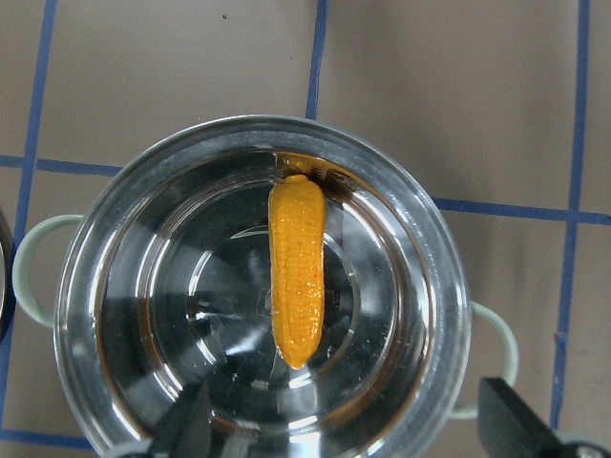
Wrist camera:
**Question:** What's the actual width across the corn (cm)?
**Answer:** 3.5

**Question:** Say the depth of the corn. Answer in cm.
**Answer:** 29.4

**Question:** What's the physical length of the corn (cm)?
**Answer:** 13.4

